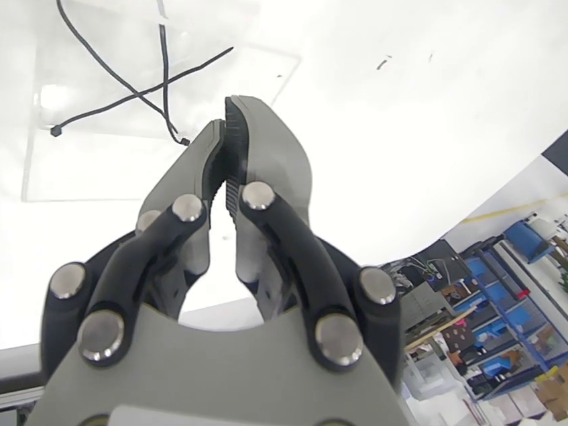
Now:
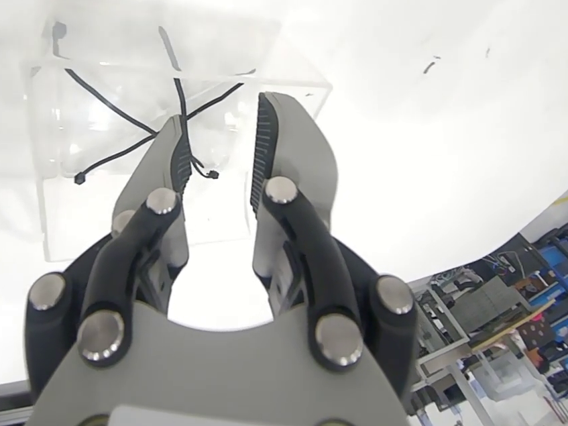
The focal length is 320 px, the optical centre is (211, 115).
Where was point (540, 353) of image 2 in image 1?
[461, 356]
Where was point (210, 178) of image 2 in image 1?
[181, 147]
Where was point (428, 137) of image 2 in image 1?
[376, 130]
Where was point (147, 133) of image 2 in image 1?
[129, 92]
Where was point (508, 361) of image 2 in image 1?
[432, 363]
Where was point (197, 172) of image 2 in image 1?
[172, 137]
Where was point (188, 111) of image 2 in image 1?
[170, 75]
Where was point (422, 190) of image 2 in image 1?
[367, 181]
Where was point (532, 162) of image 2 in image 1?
[462, 166]
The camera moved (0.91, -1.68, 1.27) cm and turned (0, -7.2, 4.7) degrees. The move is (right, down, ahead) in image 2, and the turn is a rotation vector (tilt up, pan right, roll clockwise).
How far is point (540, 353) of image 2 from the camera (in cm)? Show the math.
Same point in image 1: (461, 356)
Lens distortion: too large to triangulate
Estimated depth ≈ 314.0 cm
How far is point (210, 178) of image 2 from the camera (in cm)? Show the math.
Same point in image 1: (181, 147)
Lens distortion: small
With the camera's turn undone = (181, 147) rotated by (0, 7.2, -4.7) degrees = (224, 148)
Parallax in y = 148 - 178 = -30 px
Pixels from centre = 148 - 115 = 33 px
Depth = (focal length × move down - pixels from centre × move ahead) / parallax = (320 × (-1.68) - 33 × 1.27) / (-30) = (-537.6 - 41.91) / (-30) = -579.51 / (-30) = 19.3 cm
